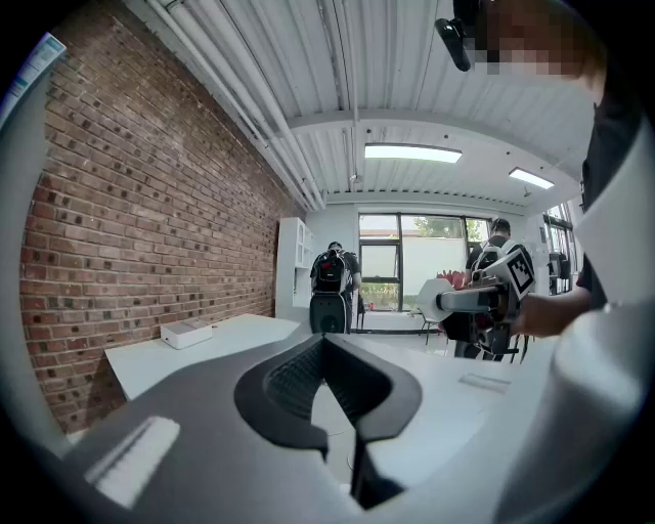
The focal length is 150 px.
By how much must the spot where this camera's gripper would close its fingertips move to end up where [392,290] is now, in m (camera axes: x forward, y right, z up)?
(3.089, 1.457, -0.606)

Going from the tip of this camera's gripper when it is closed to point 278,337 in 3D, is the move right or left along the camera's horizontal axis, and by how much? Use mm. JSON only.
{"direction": "left", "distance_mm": 326}

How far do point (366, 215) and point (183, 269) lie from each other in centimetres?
342.1

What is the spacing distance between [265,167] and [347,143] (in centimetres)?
116.7

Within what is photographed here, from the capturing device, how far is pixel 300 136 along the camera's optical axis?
1705mm

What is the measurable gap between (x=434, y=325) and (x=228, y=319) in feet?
11.15

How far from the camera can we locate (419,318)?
8.912 feet

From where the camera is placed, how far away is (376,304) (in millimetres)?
3217

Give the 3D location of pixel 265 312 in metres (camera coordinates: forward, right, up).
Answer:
(1.804, -0.750, -0.657)

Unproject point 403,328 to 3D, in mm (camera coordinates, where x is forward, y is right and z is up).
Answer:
(2755, 1561, -1361)

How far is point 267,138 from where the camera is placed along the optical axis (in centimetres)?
138.3

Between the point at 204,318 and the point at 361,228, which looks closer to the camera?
the point at 204,318

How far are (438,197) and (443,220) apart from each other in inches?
25.18

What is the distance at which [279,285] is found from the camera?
193.3 centimetres

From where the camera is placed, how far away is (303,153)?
79.44 inches

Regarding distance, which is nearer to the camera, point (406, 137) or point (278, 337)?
point (278, 337)

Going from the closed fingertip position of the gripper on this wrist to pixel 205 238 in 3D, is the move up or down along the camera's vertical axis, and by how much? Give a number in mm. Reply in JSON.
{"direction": "up", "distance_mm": 210}

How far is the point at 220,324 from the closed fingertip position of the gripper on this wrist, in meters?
1.32

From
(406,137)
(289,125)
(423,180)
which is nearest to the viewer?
(289,125)

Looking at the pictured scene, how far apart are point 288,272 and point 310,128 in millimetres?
1732

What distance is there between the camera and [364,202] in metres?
3.15

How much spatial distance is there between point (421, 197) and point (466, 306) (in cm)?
372.1

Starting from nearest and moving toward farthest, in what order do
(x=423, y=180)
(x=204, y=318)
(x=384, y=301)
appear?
(x=204, y=318)
(x=423, y=180)
(x=384, y=301)

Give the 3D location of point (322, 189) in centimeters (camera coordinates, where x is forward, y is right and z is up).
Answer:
(299.3, -5.6, 144.0)

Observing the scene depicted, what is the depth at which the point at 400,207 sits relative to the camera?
3.14 meters

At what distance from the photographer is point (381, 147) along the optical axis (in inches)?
56.63

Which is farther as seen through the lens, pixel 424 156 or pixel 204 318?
pixel 424 156
